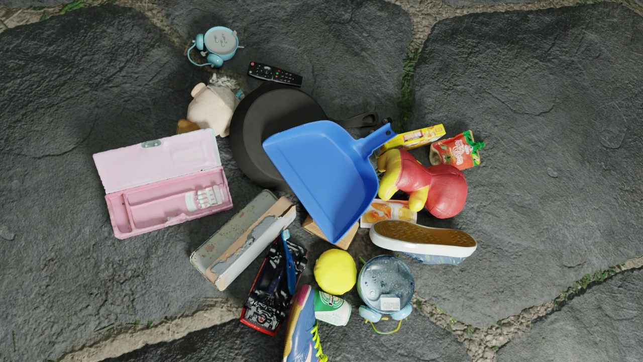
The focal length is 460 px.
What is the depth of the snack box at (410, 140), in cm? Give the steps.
Edge pixels: (375, 150), (445, 132)
True size parallel to the image plane ≈ 16.4 cm
Size in the image = √((445 − 375)² + (150 − 132)²) = 72 px
Depth = focal length × true size / size in the image = 460 × 16.4 / 72 = 104.8 cm
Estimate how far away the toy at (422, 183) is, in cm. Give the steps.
Edge pixels: (377, 168), (466, 197)
True size parallel to the image plane ≈ 20.3 cm
Size in the image = √((466 − 377)² + (197 − 168)²) = 94 px
Depth = focal length × true size / size in the image = 460 × 20.3 / 94 = 99.3 cm
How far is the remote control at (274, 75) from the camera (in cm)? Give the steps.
Edge pixels: (248, 67), (302, 81)
True size parallel to the image plane ≈ 12.8 cm
Size in the image = √((302 − 248)² + (81 − 67)²) = 56 px
Depth = focal length × true size / size in the image = 460 × 12.8 / 56 = 105.1 cm
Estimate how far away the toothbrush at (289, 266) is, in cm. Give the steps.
Edge pixels: (285, 229), (293, 294)
True size parallel to the image plane ≈ 12.8 cm
Size in the image = √((293 − 285)² + (294 − 229)²) = 65 px
Depth = focal length × true size / size in the image = 460 × 12.8 / 65 = 90.6 cm
